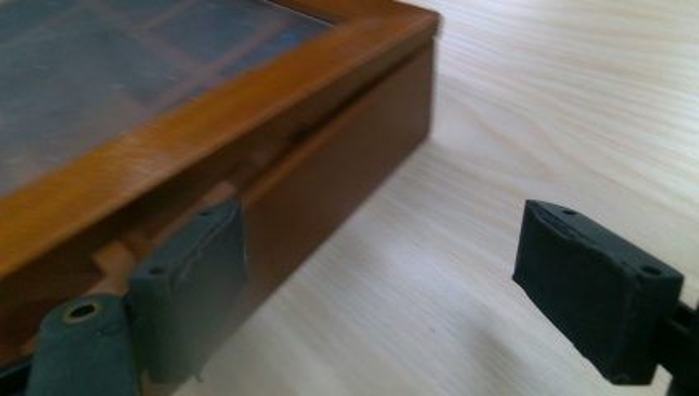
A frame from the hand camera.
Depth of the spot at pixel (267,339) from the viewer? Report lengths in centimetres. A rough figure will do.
14
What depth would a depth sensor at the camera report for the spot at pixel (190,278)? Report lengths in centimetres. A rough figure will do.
7
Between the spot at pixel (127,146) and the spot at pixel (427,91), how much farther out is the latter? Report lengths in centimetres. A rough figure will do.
7
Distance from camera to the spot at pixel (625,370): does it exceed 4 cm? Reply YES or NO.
YES
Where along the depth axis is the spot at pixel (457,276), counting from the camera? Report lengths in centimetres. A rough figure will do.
14
